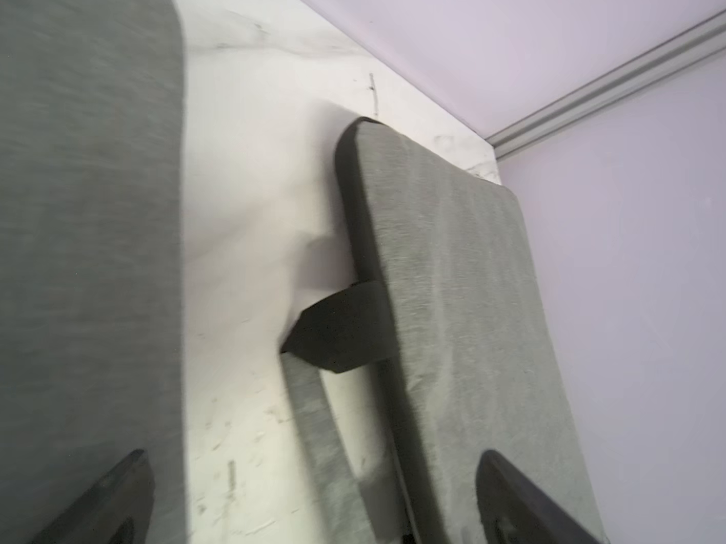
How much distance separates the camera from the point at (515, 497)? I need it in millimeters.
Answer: The depth is 85 mm.
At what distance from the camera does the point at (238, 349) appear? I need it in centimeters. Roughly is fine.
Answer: I'd say 16 cm.
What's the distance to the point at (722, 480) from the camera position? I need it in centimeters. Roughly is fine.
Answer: It's 43 cm away.
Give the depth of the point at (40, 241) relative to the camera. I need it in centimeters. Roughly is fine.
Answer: I'd say 8 cm.
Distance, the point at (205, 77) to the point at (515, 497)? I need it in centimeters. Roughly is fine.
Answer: ~22 cm
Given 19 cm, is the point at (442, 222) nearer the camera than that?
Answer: No.
